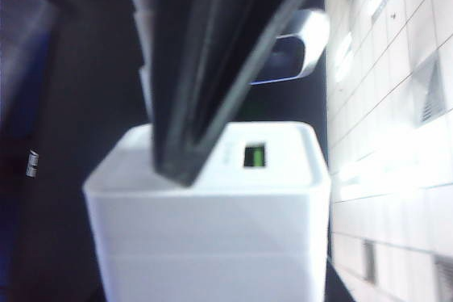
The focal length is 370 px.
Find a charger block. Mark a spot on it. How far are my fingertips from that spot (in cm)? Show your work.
Where the fingertips would meet: at (228, 250), depth ~ 9.6 cm
Charger block: at (209, 236), depth ~ 7.3 cm
Forward = object depth - fingertip depth = 7.3 - 9.6 = -2.3 cm
Right of the fingertips ~ -0.2 cm
Down from the fingertips ~ -1.1 cm
Straight-line distance = sqrt(forward**2 + right**2 + down**2) = sqrt((-2.3)**2 + (-0.2)**2 + (-1.1)**2) = 2.6 cm
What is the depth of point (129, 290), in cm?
7.6
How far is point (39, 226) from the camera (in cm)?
43.7
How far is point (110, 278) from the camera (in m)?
0.075
